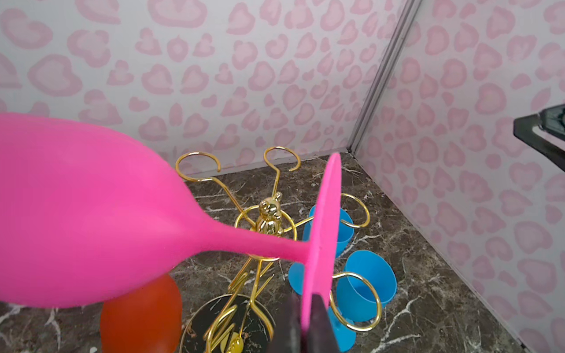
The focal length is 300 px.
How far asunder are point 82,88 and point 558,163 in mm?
683

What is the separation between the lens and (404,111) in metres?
0.863

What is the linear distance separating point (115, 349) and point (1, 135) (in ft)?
0.885

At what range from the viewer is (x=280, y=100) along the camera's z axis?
77.4cm

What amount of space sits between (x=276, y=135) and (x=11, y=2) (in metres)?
0.575

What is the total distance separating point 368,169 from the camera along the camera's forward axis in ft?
3.375

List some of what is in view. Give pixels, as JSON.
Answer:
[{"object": "pink wine glass", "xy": [40, 212]}]

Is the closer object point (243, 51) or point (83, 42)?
point (83, 42)

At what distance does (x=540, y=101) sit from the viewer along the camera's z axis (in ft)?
1.898

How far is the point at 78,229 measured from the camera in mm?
118

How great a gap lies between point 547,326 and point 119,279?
89.1 cm

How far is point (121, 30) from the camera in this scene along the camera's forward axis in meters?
0.512

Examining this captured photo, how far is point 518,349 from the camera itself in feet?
2.065

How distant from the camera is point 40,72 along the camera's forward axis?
0.501m

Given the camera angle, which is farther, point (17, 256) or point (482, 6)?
point (482, 6)

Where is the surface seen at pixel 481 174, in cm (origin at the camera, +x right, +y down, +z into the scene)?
(50.3, -0.5, 71.4)

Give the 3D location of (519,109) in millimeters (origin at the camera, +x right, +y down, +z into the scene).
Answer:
(531, -139, 612)

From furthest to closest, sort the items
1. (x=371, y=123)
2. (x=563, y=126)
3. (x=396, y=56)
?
1. (x=371, y=123)
2. (x=396, y=56)
3. (x=563, y=126)
